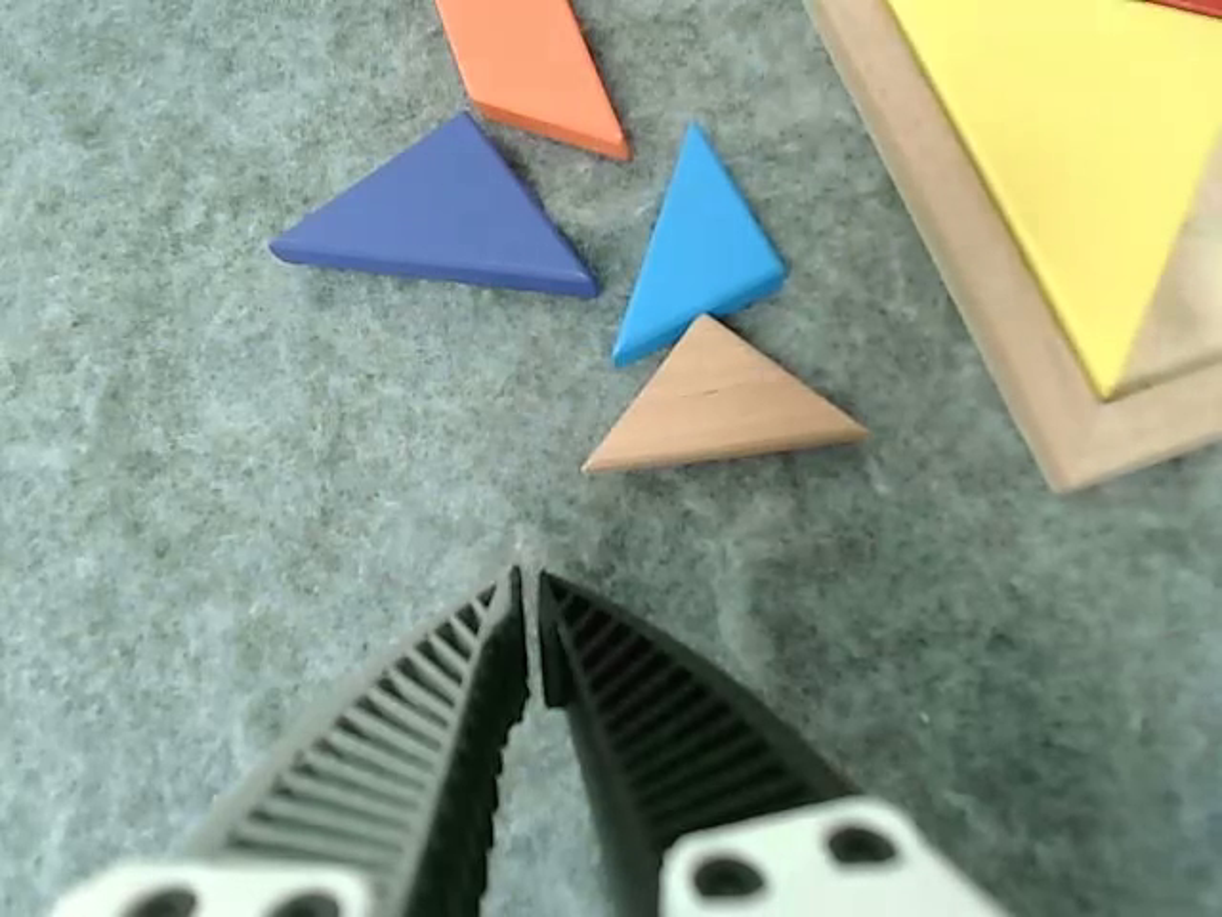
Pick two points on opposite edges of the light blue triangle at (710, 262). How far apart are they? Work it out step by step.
Actual size ≈ 2.4 cm
Edges: (647, 241), (779, 285)
Size in pixels = √((779 − 647)² + (285 − 241)²) = 139 px
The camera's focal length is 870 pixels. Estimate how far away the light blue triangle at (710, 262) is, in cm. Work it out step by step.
Depth = focal length × actual size / size in pixels = 870 × 2.4 / 139 = 15.0 cm
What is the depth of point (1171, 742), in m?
0.129
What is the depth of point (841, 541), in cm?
14.4
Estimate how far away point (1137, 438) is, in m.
0.132
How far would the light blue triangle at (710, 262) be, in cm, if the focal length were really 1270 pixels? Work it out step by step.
Depth = focal length × actual size / size in pixels = 1270 × 2.4 / 139 = 21.9 cm
